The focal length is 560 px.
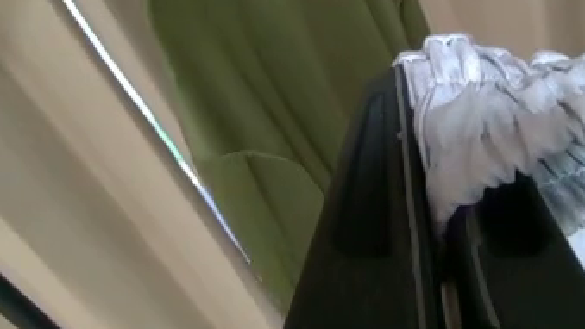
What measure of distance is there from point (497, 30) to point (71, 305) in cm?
69.3

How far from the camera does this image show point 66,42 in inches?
23.45

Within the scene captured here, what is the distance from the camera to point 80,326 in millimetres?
824

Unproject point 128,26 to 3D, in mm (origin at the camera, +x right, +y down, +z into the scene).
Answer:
(-170, -147, 602)

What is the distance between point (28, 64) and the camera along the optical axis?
23.81 inches

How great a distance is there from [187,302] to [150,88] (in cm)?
38.2

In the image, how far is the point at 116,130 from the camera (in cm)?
67.4

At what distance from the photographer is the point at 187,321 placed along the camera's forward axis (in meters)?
0.919

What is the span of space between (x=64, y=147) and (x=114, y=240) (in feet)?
0.528

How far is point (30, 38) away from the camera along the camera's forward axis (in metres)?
0.588

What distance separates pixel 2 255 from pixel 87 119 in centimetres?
20.3

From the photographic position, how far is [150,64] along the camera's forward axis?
25.19 inches

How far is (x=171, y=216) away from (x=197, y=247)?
7.0cm

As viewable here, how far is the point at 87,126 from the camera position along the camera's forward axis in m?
0.663

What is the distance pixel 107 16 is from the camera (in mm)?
591

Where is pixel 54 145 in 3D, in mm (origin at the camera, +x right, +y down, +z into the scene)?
(-266, -25, 676)

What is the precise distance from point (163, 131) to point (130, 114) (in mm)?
43

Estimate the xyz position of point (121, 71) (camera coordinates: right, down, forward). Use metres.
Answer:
(-0.182, -0.103, 0.628)
